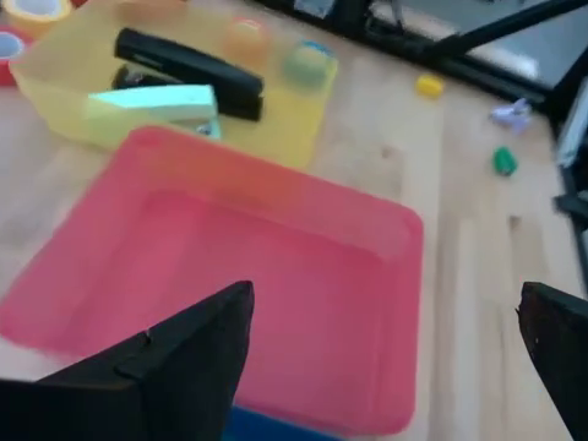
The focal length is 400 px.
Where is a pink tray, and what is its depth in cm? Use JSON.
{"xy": [197, 218], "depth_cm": 36.2}
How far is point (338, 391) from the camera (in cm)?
31.2
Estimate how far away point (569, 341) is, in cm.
8.5
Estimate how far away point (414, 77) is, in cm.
60.9
